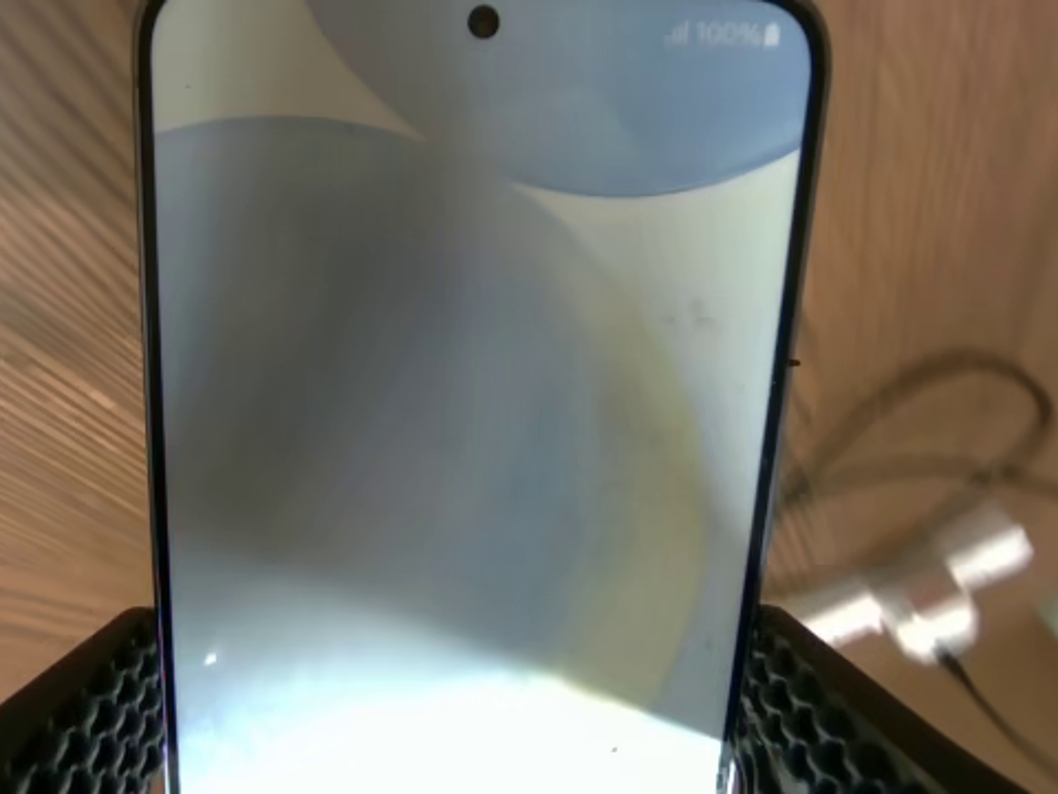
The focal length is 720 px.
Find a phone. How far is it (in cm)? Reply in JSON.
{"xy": [474, 190], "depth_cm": 7.5}
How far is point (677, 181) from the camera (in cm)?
7.4
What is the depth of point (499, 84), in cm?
7.2
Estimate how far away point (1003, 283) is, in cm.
27.7
